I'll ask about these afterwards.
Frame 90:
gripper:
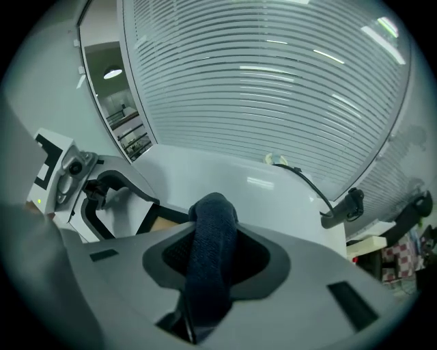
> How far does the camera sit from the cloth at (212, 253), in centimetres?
Approx. 6.5 cm.
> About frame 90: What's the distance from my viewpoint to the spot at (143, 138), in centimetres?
Approx. 164.4 cm.
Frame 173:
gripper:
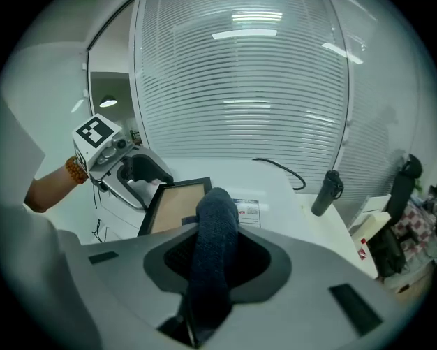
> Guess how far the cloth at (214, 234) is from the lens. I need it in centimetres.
Approx. 7.6 cm.
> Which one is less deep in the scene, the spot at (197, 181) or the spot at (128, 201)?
The spot at (128, 201).
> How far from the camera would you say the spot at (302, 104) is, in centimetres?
Approx. 32.4 cm.
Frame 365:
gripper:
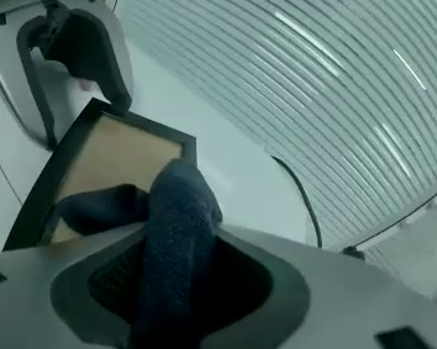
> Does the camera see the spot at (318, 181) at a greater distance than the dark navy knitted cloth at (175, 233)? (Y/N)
Y.
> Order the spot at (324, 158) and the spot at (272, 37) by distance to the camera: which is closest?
The spot at (272, 37).
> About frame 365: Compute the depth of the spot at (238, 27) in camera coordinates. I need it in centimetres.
Approx. 34.5 cm.
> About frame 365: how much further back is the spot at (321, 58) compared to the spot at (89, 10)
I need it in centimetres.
Approx. 25.0 cm.
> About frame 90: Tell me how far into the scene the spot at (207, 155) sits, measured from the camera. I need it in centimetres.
Approx. 23.6 cm.
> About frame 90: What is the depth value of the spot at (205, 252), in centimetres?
Approx. 6.6 cm.
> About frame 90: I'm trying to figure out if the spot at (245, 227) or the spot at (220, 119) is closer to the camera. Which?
The spot at (245, 227).
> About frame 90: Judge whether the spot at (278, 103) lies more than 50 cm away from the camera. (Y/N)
N.
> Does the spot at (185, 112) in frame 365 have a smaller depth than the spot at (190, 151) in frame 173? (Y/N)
Y.
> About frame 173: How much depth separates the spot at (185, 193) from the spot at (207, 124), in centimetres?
Approx. 28.1 cm.
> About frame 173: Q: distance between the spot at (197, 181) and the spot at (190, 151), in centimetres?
Approx. 38.2 cm.
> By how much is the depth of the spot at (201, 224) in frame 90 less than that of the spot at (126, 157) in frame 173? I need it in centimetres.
8.0 cm.
